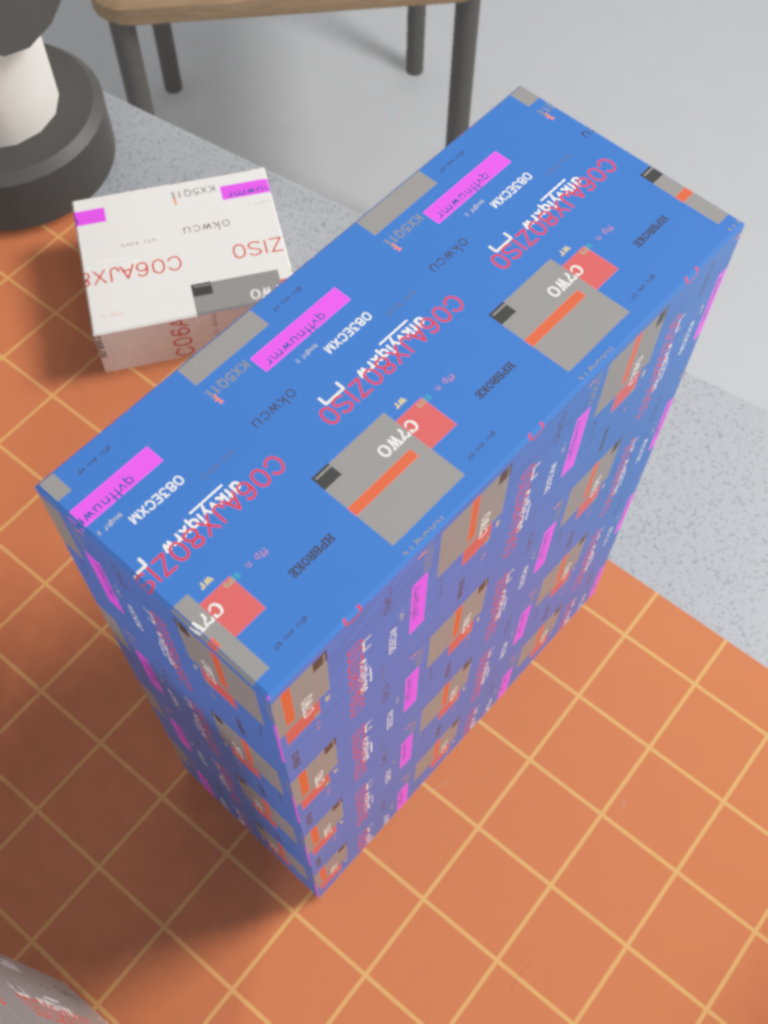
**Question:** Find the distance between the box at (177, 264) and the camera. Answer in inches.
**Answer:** around 19.3 inches

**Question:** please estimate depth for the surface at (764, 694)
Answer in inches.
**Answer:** around 16.9 inches

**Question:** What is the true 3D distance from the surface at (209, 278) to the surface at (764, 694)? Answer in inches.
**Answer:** around 11.0 inches

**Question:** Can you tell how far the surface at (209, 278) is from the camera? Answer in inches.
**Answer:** around 19.1 inches

